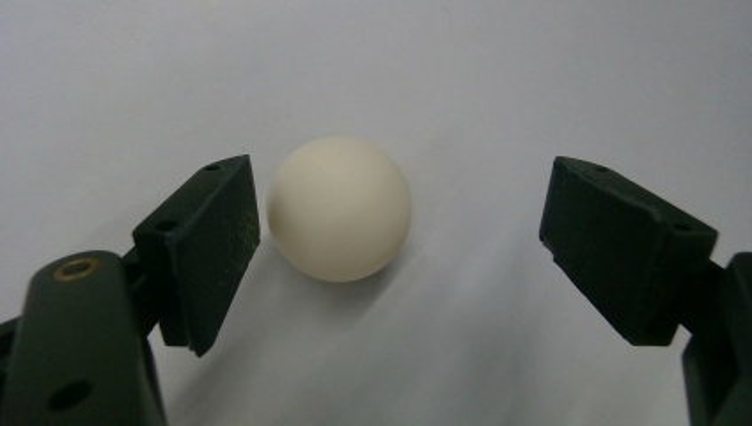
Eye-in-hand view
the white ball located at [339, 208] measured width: 4 cm
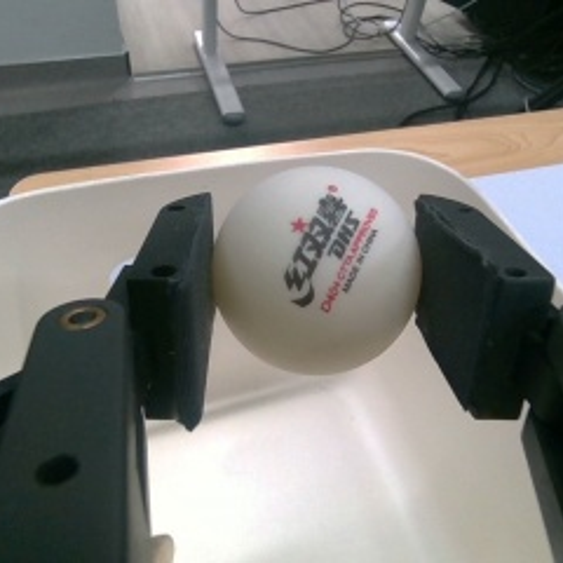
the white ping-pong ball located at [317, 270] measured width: 4 cm
